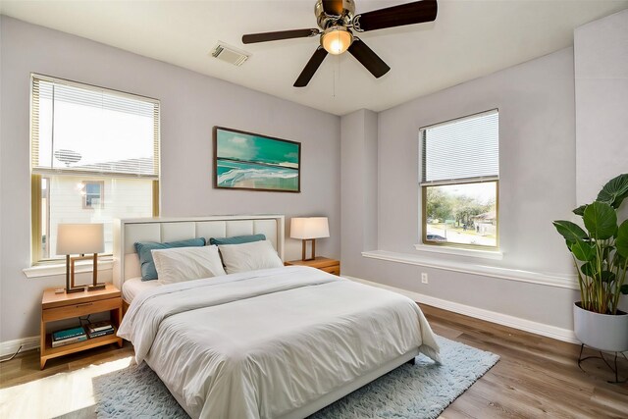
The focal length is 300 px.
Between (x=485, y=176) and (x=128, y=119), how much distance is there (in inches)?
159

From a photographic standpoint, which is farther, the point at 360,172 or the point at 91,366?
the point at 360,172

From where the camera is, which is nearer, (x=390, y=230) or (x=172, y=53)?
(x=172, y=53)

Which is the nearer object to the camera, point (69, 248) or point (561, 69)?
point (69, 248)

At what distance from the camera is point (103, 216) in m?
2.97

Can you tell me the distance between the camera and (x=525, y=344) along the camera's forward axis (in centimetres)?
278

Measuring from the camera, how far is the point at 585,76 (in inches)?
103

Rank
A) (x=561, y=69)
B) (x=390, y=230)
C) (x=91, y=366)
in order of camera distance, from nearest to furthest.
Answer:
1. (x=91, y=366)
2. (x=561, y=69)
3. (x=390, y=230)

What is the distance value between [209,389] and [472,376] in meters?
1.90

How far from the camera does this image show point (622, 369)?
7.66 ft

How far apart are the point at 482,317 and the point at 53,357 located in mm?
4101

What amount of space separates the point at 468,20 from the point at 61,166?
379 cm

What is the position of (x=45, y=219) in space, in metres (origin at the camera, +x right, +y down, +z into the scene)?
(-2.41, 0.09, 2.69)

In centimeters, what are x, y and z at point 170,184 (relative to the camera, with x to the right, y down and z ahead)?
(-158, -27, 331)

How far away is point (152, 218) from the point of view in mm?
3059

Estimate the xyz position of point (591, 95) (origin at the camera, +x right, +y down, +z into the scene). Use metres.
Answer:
(2.39, -0.98, 2.59)

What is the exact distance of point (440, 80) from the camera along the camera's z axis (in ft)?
12.1

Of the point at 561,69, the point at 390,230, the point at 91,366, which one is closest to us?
the point at 91,366

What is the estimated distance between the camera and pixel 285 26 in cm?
261

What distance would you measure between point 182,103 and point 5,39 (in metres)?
1.41

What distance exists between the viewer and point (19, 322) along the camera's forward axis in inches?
100

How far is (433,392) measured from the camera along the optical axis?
203cm

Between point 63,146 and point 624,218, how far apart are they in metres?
4.88
